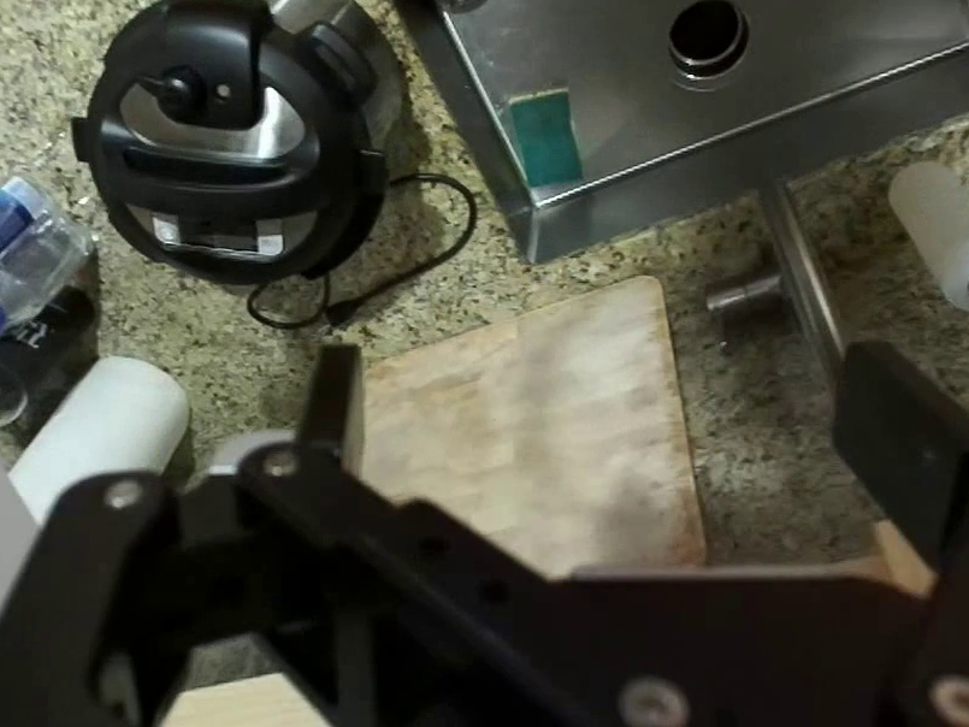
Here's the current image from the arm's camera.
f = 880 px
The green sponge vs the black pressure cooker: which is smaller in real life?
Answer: The green sponge.
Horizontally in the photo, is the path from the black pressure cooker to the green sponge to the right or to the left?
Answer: Right.
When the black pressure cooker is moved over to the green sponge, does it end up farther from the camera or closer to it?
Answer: Farther.
